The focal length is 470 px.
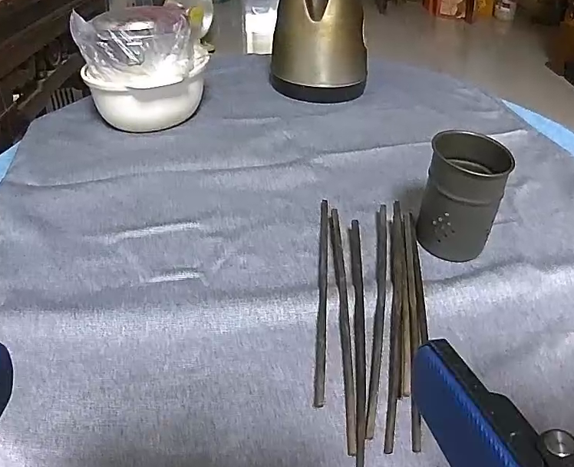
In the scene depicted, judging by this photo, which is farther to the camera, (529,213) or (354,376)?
(529,213)

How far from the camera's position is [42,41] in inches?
26.64

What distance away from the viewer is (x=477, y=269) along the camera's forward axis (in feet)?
1.390

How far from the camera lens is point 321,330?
1.194 feet

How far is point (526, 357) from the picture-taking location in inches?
13.58

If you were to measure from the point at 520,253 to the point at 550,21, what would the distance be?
462.8 cm

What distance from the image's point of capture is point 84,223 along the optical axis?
1.495 feet

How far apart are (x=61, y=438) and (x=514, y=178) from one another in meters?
0.563

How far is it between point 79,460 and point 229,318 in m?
0.160

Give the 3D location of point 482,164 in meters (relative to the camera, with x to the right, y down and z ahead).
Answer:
(0.193, -0.063, 0.430)

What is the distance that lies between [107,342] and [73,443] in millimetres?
91

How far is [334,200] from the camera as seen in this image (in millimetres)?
502

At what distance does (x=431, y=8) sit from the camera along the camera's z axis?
12.454 feet

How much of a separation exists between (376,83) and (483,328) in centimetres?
52.1

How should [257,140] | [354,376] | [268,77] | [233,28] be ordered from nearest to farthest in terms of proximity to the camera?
1. [354,376]
2. [257,140]
3. [268,77]
4. [233,28]

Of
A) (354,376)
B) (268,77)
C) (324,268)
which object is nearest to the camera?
(354,376)

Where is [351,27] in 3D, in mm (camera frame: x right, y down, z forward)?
(104, -299, 646)

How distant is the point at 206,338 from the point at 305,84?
0.456m

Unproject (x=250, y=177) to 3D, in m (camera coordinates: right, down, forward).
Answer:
(-0.041, -0.063, 0.533)

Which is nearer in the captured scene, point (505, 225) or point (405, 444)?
point (405, 444)

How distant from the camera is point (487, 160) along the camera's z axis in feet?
1.392

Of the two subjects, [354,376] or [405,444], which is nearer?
[405,444]

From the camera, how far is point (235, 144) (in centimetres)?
58.9
